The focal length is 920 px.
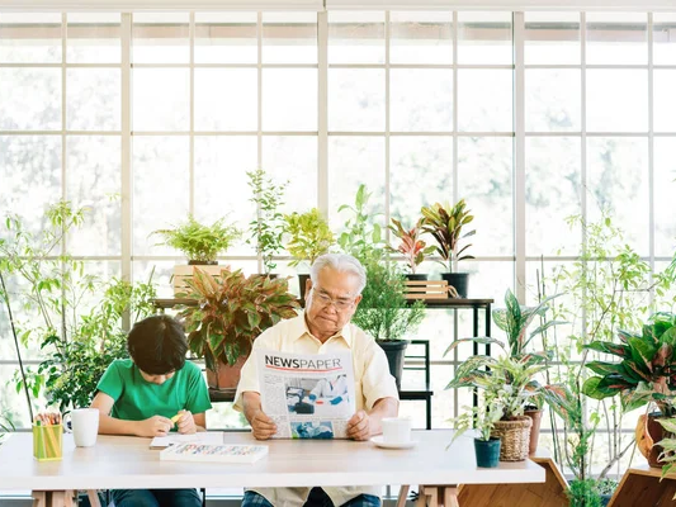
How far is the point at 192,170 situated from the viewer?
5069mm

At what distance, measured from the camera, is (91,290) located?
16.2 ft

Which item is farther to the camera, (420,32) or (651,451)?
(420,32)

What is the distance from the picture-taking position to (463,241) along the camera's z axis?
5.18m

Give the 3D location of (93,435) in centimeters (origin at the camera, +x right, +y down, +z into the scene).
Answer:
(-81, 60, 305)

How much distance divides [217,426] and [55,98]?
2028 mm

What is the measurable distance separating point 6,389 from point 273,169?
1.90 metres

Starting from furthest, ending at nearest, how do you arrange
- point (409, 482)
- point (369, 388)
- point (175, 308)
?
point (175, 308) > point (369, 388) > point (409, 482)

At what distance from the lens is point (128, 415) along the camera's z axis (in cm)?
360

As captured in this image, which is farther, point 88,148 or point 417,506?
point 88,148

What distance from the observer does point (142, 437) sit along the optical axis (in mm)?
3217

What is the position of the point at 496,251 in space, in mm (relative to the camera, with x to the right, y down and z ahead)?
(882, -11, 5149)

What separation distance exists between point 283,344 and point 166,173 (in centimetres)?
180

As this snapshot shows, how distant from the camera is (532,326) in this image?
16.9ft

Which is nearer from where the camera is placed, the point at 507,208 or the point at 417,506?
the point at 417,506

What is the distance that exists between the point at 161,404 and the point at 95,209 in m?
1.77

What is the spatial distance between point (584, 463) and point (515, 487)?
18.0 inches

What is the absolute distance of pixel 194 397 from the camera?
3.60m

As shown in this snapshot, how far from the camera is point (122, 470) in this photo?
105 inches

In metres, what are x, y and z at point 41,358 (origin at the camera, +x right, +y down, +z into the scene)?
(-1.62, 0.57, 5.02)

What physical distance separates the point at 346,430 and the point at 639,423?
1.64m

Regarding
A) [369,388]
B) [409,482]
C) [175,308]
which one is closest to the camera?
[409,482]

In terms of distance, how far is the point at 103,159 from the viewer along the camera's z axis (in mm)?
5061
